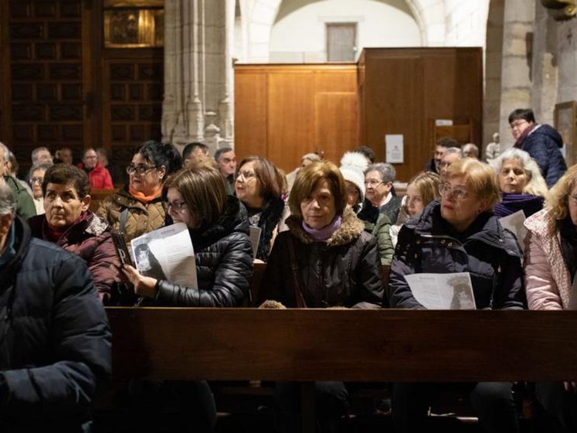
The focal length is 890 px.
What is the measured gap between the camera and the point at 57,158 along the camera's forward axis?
41.6 feet

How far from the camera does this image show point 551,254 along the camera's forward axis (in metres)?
3.51

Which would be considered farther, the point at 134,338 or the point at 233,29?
the point at 233,29

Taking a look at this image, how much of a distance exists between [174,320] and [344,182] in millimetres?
1122

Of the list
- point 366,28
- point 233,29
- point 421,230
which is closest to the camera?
point 421,230

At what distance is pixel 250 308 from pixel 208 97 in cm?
1048

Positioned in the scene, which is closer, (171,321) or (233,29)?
(171,321)

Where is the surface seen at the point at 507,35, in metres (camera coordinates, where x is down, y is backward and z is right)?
(-2.39, -11.79, 2.90)

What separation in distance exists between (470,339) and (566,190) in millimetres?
1004

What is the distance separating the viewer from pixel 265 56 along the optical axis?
64.1 ft

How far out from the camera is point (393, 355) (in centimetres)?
293

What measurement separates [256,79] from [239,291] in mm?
11252

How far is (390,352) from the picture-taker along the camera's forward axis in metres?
2.93

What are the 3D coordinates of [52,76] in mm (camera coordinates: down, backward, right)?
(-2274, -14316, -3822)

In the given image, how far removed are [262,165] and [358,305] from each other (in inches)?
71.3

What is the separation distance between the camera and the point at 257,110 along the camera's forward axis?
14.5 meters

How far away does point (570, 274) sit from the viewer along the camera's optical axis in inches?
138

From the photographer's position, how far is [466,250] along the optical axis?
353 cm

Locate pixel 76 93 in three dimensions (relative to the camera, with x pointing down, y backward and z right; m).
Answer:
(-2.00, -14.32, -3.43)

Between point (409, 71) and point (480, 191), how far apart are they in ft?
31.6

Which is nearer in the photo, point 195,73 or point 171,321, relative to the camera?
point 171,321

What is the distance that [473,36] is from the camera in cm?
1491

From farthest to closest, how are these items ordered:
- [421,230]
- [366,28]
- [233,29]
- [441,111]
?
1. [366,28]
2. [233,29]
3. [441,111]
4. [421,230]
